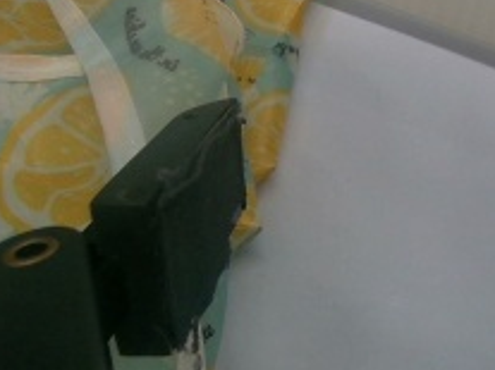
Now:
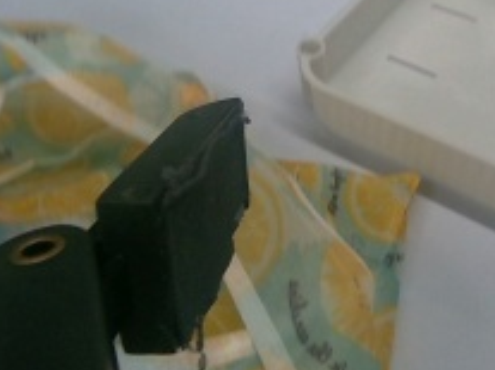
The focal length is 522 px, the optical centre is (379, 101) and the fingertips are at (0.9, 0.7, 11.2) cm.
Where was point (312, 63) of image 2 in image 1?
out of view
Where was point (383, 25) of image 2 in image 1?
out of view
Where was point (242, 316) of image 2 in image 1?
[72, 44]
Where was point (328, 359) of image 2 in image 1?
[158, 57]
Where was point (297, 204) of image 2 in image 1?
out of view
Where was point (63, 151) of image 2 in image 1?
out of view
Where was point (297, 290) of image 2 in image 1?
[135, 14]
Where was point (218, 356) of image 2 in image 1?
[35, 73]
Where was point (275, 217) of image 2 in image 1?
out of view
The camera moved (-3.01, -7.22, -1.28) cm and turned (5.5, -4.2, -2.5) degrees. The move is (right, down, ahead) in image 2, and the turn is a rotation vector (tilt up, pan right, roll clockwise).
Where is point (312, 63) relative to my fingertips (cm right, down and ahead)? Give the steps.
In image 1: out of view, so can't triangulate
Depth by eye: about 28.7 cm
Right of the camera = (x - centre x) * depth / focal length = (312 - 379) * 28.7 / 522 = -3.7 cm
Down from the camera = (y - centre y) * depth / focal length = (63 - 101) * 28.7 / 522 = -2.1 cm
Offset = (right, down, depth) - fingertips = (-3.7, -2.1, 28.7) - (0.9, 0.7, 11.2) = (-4.6, -2.8, 17.5) cm
If I closed now, would that point be between the fingertips? no
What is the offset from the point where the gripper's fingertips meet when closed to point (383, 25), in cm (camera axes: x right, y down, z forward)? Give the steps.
In image 1: out of view, so can't triangulate
Depth by eye: about 35.8 cm
Right of the camera = (x - centre x) * depth / focal length = (383 - 379) * 35.8 / 522 = 0.3 cm
Down from the camera = (y - centre y) * depth / focal length = (25 - 101) * 35.8 / 522 = -5.2 cm
Offset = (right, down, depth) - fingertips = (0.3, -5.2, 35.8) - (0.9, 0.7, 11.2) = (-0.6, -5.9, 24.6) cm
If I closed now, would that point be between the fingertips? no
